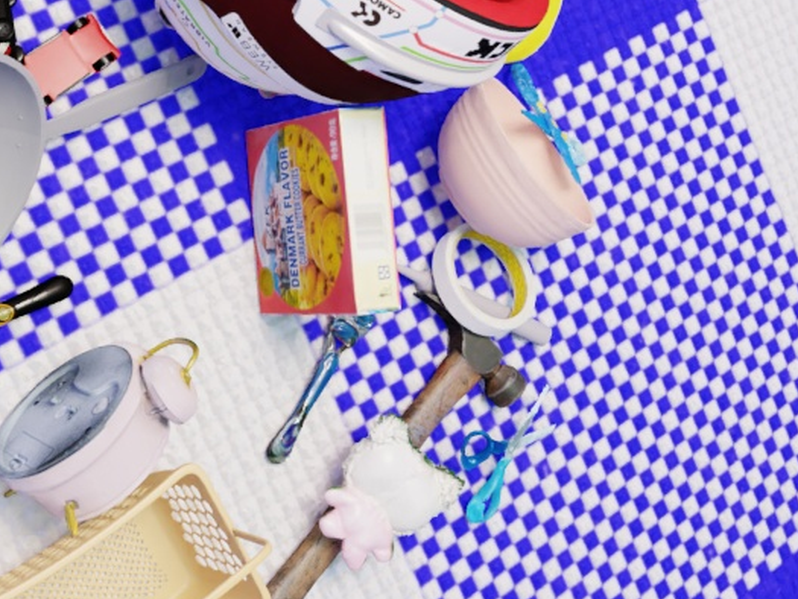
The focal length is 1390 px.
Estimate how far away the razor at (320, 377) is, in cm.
107.0
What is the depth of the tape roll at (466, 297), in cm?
112.7
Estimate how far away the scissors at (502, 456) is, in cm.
112.3
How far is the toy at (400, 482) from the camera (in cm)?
104.5
